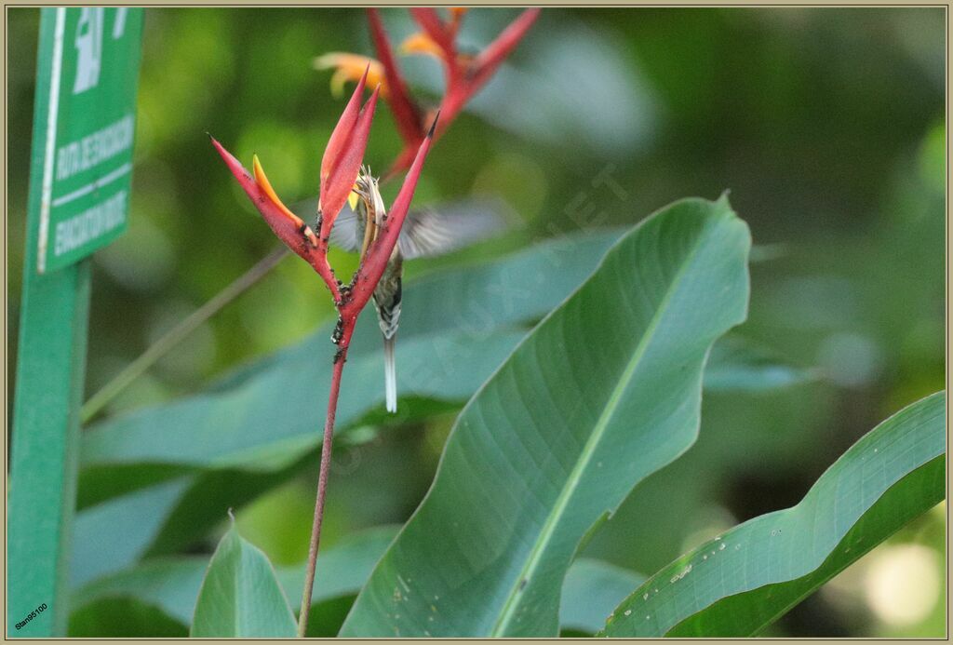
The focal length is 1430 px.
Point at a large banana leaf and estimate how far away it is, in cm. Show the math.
Location: (429, 367)
Endpoints: (86, 458), (806, 372)
Size in pixels = √((806 - 86)² + (458 - 372)²) = 725 px
Actual size ≈ 45.0 cm
Distance = focal length × actual size / size in pixels = 1430 × 45.0 / 725 = 88.8 cm
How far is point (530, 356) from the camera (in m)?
0.658
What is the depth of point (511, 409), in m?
0.654
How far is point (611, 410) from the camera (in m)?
0.667
